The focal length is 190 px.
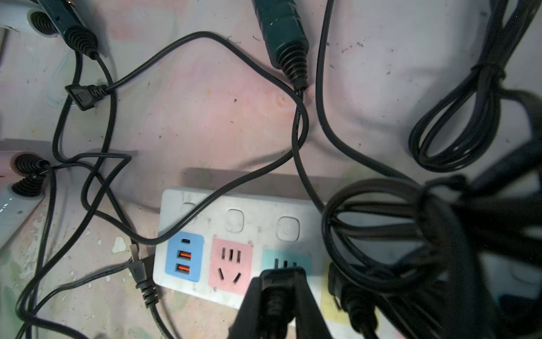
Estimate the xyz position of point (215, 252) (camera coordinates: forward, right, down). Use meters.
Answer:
(0.146, -0.044, 0.055)

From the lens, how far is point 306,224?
0.129 meters

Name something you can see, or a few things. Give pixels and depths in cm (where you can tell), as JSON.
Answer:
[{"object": "black plug", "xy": [283, 279], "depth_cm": 8.7}, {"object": "teal socket", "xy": [286, 261]}]

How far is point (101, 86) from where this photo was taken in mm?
227

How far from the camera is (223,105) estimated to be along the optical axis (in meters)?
0.189

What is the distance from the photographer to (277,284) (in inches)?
3.35

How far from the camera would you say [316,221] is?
0.128m

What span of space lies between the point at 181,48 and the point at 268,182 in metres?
0.175

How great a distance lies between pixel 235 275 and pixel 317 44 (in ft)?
0.618

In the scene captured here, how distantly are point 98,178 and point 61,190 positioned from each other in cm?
7.3

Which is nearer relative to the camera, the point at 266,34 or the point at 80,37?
the point at 266,34

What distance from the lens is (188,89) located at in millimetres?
204

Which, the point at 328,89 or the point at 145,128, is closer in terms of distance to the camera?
the point at 328,89

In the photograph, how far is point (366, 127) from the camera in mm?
149

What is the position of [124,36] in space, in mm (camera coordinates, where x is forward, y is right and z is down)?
(241, -189, -164)

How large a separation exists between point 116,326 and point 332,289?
0.240 metres

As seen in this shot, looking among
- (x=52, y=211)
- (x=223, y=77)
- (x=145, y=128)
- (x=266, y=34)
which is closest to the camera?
(x=266, y=34)

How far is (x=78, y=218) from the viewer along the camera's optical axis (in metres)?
0.237
